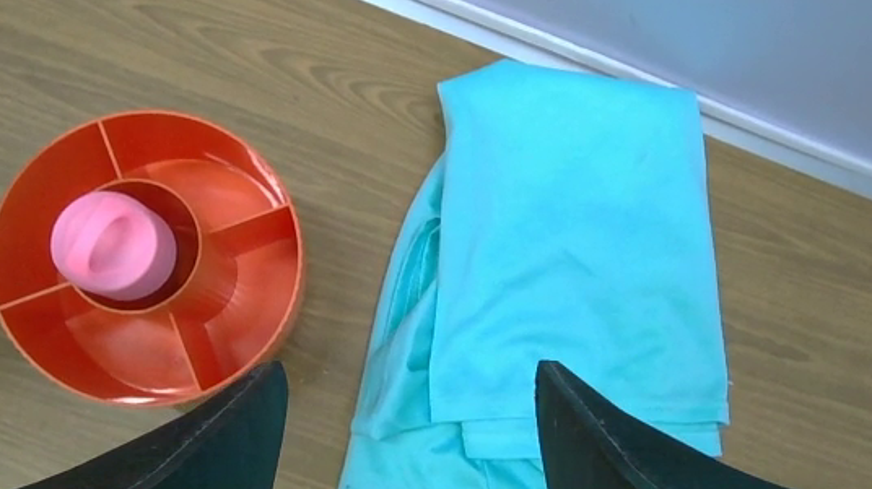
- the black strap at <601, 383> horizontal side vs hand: not in frame
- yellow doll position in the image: yellow doll not found
